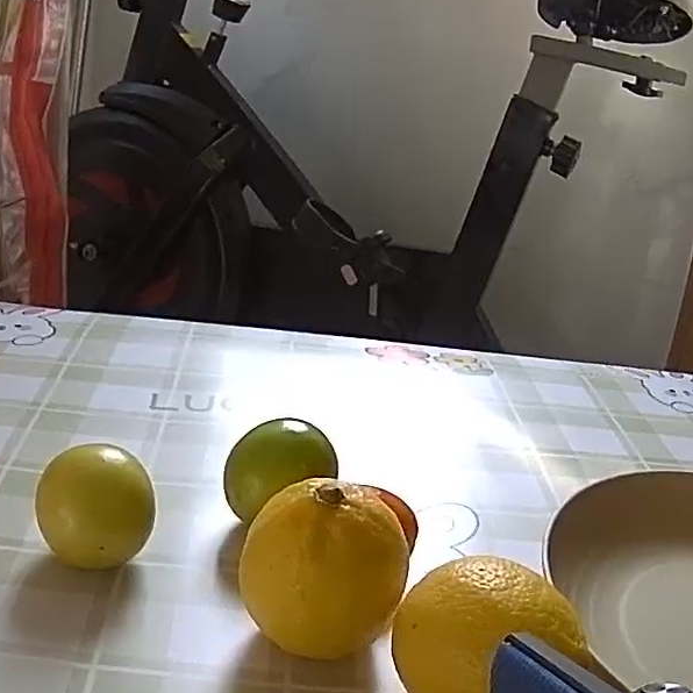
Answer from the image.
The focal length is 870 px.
**Switching this landscape shot to portrait by rotating it 90 degrees to the left, is the lemons above or below the yellow-green fruit at (94,505)?**
above

**In a photo editor, should I drag the yellow-green fruit at (94,505) left or right to bring it horizontally closer to the lemons?**
right

